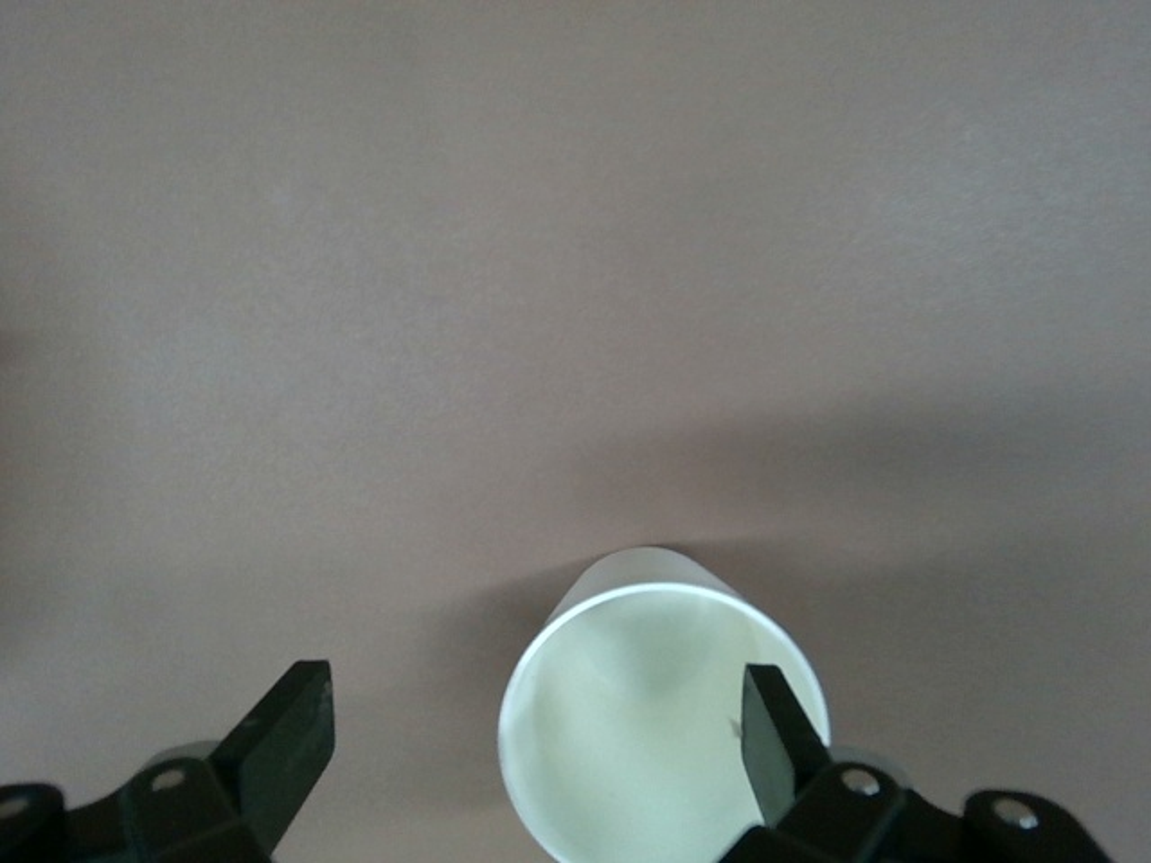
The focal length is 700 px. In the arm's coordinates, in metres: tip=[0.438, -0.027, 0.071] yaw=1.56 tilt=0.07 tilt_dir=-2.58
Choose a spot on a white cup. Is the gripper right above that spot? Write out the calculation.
White cup: at (673, 777)
Going straight down, the gripper lands at: (544, 675)
Gap right in the image ≈ 0.035 m
Gap up in the image ≈ -0.039 m
Image right, in the arm's axes = (cos(yaw), sin(yaw)) = (cos(1.56), sin(1.56)) = (0.011, 1.000)
Image up, in the arm's axes = (-sin(yaw), cos(yaw)) = (-1.000, 0.011)
Move = gap right × image right + gap up × image up = 0.035 × (0.011, 1.000) + (-0.039) × (-1.000, 0.011) = (0.039, 0.035) m
Goal = tip + move = (0.438, -0.027) + (0.039, 0.035) = (0.477, 0.008) m
Distance to move = √(0.039² + 0.035²) = 0.052 m
Lined up (within 0.02 m)? 0.052 ≥ 0.02, so no
